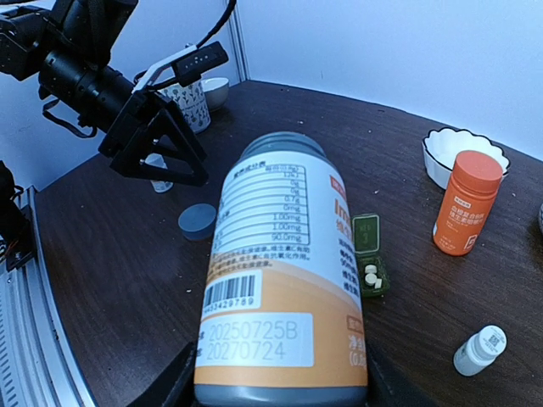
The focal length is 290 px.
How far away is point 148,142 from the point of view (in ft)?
0.743

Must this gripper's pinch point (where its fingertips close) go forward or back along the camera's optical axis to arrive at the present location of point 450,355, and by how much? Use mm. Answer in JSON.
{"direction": "forward", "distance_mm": 104}

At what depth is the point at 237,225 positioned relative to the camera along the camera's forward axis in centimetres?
8.6

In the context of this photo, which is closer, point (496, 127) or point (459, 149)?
point (459, 149)

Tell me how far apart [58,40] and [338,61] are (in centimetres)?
61.1

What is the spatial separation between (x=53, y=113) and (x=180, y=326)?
619 mm

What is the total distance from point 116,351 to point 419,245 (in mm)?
347

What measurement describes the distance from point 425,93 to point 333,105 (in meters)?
0.211

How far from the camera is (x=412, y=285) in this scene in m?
0.260

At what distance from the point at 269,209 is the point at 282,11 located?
76.8 centimetres

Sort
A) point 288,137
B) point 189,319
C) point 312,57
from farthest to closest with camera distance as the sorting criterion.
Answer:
point 312,57, point 189,319, point 288,137

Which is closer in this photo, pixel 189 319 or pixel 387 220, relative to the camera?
pixel 189 319

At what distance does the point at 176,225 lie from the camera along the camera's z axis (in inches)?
14.74

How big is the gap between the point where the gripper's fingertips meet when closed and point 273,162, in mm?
68

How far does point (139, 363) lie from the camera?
22.7cm

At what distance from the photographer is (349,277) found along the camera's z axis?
0.261ft

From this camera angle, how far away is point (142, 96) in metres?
0.213

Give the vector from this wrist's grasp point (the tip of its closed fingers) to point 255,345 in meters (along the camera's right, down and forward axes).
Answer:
(-0.006, -0.021, -0.031)

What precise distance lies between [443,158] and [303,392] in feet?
1.469

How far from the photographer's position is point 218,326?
0.225 ft

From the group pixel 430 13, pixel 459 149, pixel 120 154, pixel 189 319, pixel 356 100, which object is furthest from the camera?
pixel 356 100

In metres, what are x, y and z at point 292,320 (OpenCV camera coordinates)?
(0.004, 0.028, 0.065)

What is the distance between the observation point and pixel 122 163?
222 mm

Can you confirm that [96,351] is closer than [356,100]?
Yes

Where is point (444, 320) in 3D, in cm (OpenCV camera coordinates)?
(15.9, 11.2, 22.4)

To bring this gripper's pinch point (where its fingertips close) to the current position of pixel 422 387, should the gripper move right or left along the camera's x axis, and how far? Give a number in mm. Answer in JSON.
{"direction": "right", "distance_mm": 119}

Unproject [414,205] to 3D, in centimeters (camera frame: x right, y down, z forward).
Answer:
(18.1, 0.6, 34.6)
